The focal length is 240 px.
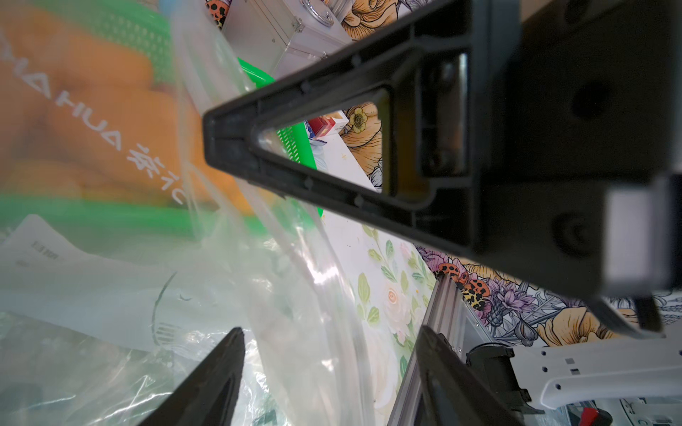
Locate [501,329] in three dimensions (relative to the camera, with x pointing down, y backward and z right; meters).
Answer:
(0.319, -0.657, 0.461)

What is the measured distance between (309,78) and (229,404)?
0.344 feet

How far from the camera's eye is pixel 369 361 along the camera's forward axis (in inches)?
14.62

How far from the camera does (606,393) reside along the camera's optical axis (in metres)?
0.276

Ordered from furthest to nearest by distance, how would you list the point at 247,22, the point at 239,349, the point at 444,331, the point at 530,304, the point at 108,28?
1. the point at 530,304
2. the point at 444,331
3. the point at 247,22
4. the point at 108,28
5. the point at 239,349

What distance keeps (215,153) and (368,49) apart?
52 mm

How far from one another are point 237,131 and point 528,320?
816 millimetres

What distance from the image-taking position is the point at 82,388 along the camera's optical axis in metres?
0.180

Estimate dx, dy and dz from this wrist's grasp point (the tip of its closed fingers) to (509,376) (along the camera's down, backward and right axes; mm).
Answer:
(169, -234, 243)

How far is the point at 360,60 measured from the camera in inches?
2.64

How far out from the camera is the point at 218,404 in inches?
3.12

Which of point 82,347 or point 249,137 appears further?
point 82,347

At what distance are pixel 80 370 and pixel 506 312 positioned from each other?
2.665ft

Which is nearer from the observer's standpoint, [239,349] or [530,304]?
[239,349]

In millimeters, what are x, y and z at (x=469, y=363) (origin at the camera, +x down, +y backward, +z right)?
(235, -381, 217)

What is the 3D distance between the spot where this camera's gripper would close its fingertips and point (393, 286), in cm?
43.7

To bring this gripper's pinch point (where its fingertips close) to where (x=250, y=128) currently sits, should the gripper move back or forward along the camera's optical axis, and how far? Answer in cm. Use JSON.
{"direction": "back", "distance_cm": 2.5}

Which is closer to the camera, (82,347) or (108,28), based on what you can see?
(82,347)

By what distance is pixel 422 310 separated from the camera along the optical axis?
527 millimetres

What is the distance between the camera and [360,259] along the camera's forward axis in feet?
1.552

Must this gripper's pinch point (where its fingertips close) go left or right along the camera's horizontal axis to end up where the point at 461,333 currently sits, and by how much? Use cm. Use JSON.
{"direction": "right", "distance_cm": 31.0}

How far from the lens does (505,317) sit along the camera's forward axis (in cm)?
64.4

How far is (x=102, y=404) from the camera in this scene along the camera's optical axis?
181mm

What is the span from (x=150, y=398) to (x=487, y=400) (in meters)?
0.254

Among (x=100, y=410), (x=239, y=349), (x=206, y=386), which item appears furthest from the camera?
(x=100, y=410)

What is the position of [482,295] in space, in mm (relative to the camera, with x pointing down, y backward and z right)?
(232, -663, 411)

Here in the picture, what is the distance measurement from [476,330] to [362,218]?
2.437ft
